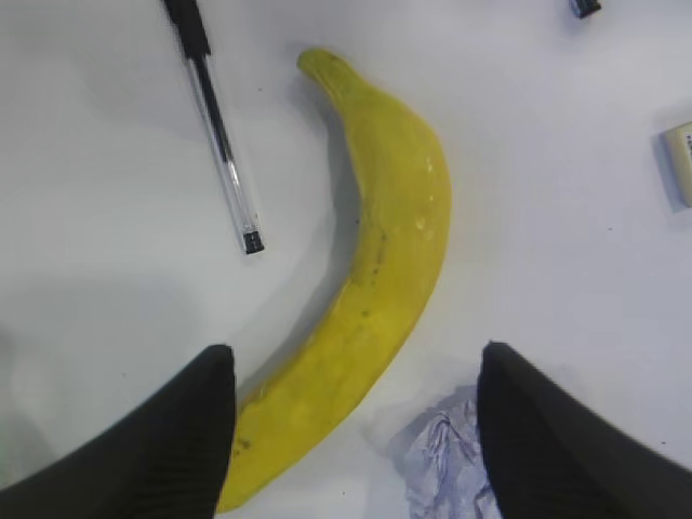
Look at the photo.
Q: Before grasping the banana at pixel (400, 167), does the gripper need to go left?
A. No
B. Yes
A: A
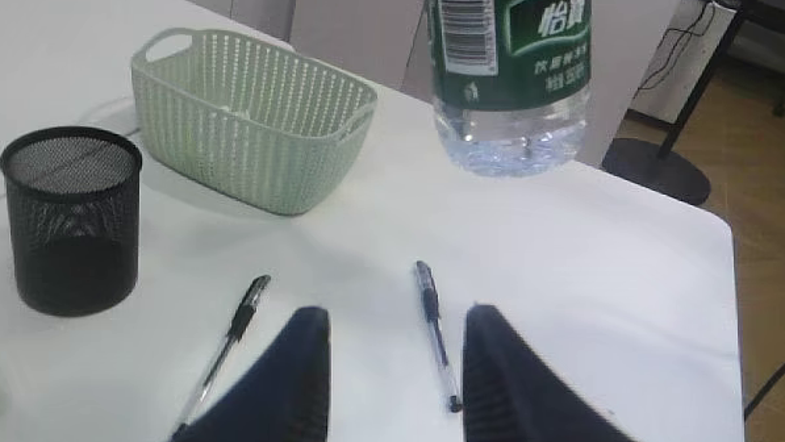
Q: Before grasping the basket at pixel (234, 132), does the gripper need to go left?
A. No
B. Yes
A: B
